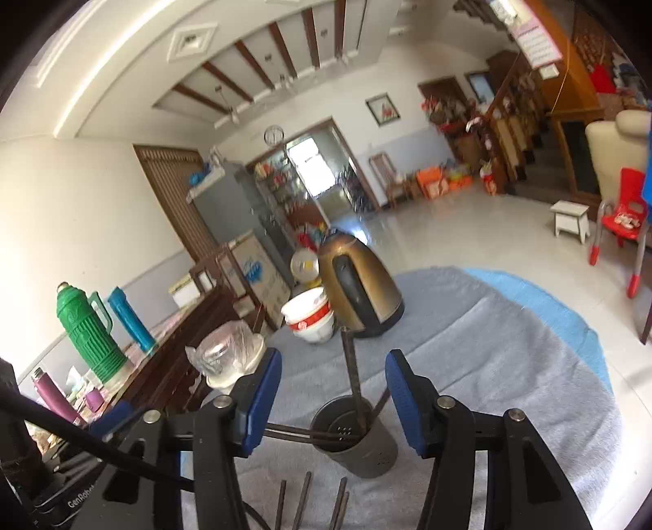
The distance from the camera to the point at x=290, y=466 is 12.7 in.
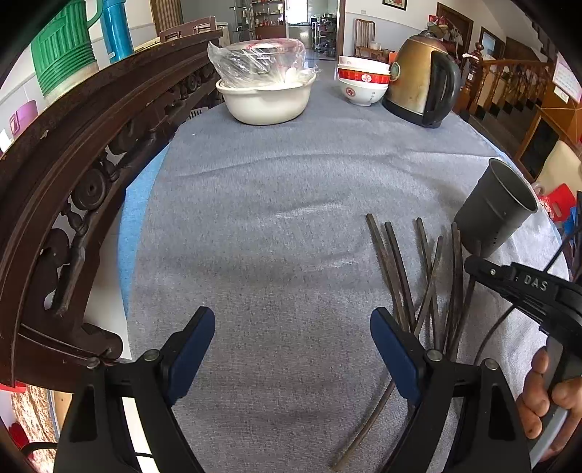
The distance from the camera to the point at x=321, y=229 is 9.1 in.
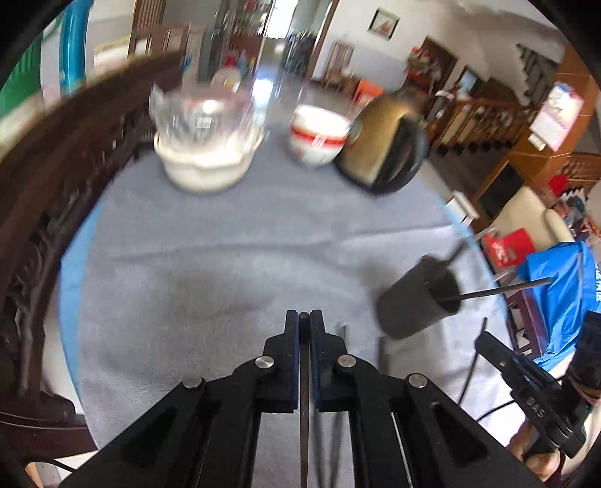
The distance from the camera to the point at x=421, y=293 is 8.8 in.
